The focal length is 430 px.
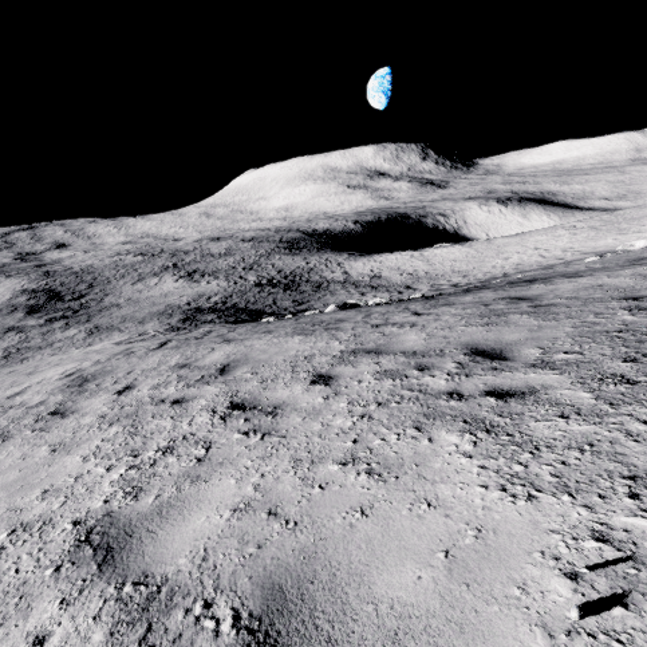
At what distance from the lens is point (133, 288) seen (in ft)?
198

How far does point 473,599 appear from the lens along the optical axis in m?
1.78

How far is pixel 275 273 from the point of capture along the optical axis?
58799 mm

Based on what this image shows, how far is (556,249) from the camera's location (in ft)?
125

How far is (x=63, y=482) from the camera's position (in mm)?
4125

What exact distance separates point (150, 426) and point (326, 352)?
2772 mm

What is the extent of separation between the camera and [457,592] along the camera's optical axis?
1829 mm

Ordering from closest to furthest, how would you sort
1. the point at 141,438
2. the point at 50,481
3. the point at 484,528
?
the point at 484,528 < the point at 50,481 < the point at 141,438

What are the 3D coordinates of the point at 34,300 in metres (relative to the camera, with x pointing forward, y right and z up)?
(56.50, -37.87, 3.20)

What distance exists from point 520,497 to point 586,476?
379 millimetres

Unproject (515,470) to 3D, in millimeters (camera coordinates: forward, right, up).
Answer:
(2546, 1103, -835)

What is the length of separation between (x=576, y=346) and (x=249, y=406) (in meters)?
3.52

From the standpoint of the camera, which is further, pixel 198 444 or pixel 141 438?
pixel 141 438

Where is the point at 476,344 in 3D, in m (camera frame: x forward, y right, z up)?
(5.43, 1.93, -0.25)

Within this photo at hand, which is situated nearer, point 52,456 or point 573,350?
point 573,350

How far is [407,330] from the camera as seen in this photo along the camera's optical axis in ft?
23.8

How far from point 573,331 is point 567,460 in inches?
118

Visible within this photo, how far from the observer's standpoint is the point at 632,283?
7.59 metres

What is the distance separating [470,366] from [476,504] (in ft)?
8.11

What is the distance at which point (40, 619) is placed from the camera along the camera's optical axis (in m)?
2.36

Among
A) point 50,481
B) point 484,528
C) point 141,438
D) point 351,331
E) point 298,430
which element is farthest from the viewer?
point 351,331

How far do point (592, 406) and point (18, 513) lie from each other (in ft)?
15.0

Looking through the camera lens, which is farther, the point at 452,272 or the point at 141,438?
the point at 452,272
